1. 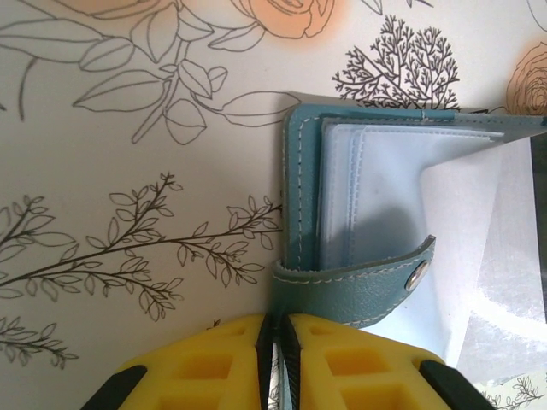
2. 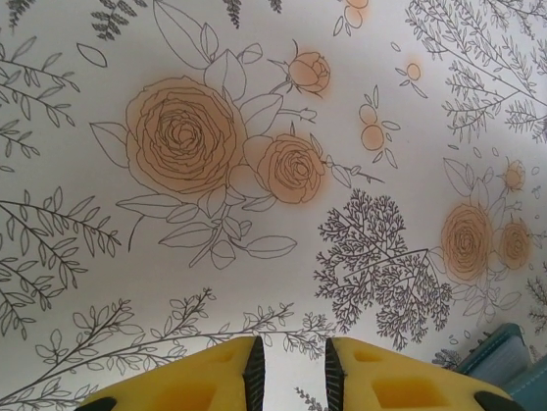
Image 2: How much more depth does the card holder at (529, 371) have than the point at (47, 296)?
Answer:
About 5.5 centimetres
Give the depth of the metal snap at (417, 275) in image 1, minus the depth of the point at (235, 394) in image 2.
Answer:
2.6 centimetres
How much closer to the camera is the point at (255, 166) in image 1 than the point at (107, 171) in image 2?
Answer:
3.4 centimetres
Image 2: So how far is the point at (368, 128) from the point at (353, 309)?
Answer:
About 7.7 centimetres
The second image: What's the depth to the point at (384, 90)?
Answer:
About 16.9 centimetres
